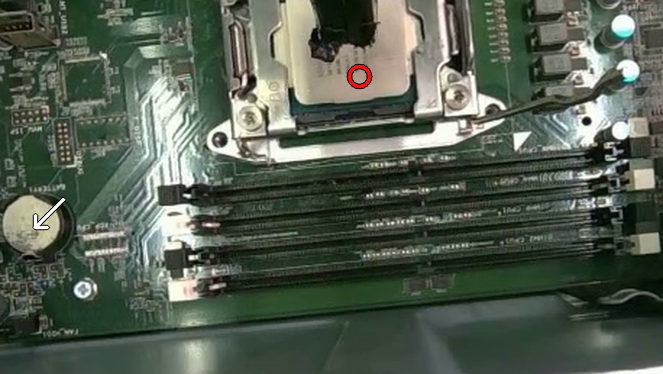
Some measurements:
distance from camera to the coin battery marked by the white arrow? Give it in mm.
Close to 194 mm.
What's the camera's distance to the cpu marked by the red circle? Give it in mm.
Close to 191 mm.
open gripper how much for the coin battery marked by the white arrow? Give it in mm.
The coin battery marked by the white arrow: about 23 mm.
